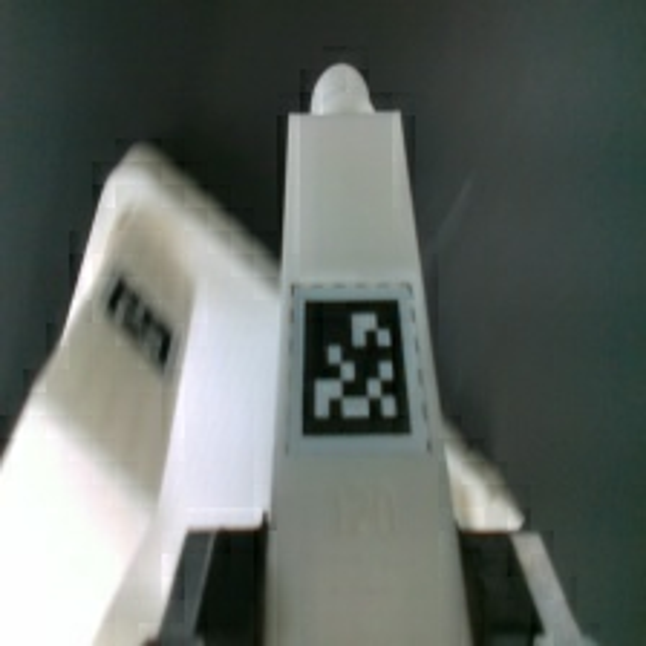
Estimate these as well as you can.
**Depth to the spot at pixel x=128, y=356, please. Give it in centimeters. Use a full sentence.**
In camera coordinates, the spot at pixel x=128, y=356 has a depth of 16.6 centimeters.

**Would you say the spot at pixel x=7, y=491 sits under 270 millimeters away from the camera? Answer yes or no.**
Yes.

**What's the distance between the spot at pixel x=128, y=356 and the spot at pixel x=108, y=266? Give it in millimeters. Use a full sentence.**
The direct distance between the spot at pixel x=128, y=356 and the spot at pixel x=108, y=266 works out to 34 millimeters.

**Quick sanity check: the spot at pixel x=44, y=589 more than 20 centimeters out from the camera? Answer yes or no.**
No.

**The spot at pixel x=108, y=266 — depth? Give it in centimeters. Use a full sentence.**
The spot at pixel x=108, y=266 sits 18.8 centimeters from the camera.

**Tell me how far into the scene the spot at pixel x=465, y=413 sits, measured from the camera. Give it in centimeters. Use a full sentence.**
The camera sees the spot at pixel x=465, y=413 at a depth of 27.2 centimeters.

